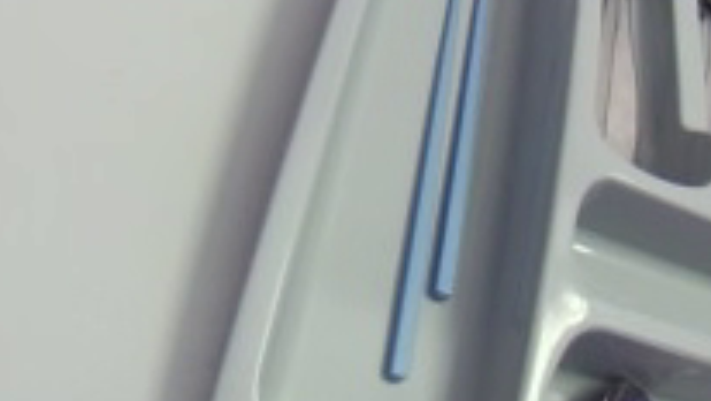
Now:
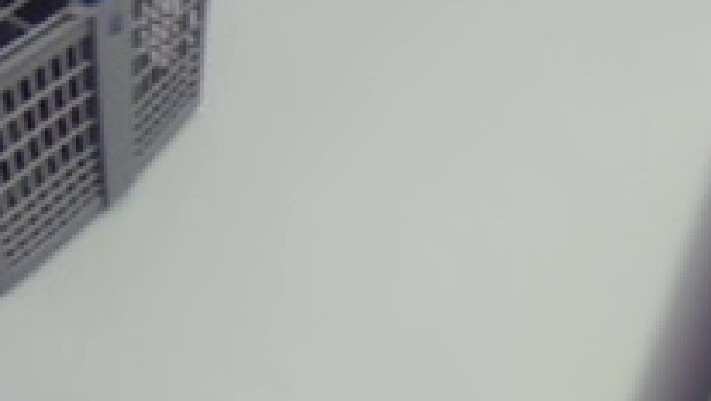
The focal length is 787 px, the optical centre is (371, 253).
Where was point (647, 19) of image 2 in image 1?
out of view
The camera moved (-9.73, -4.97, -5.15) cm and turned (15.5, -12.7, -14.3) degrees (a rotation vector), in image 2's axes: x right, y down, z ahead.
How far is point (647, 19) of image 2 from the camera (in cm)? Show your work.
Match in image 1: out of view, so can't triangulate
Depth ≈ 51.9 cm
